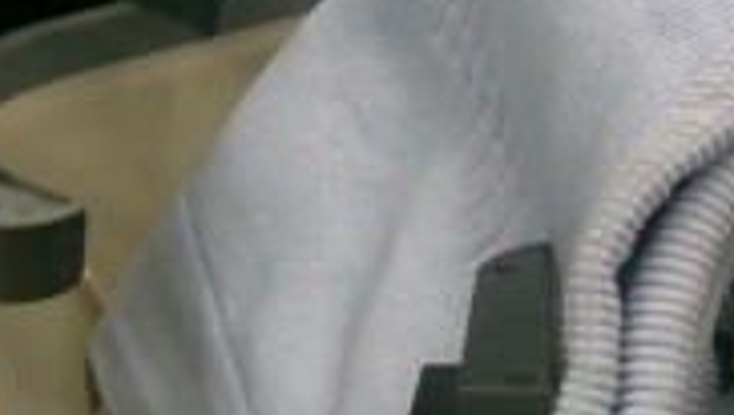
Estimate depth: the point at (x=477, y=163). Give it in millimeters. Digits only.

116

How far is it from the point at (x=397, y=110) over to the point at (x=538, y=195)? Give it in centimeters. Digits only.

4.2

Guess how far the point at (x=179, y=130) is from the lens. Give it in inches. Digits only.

8.6

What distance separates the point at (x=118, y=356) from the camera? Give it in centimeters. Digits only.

20.1

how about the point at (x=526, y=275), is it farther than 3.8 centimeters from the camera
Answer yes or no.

yes

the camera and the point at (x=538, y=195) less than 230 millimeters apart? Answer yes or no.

yes

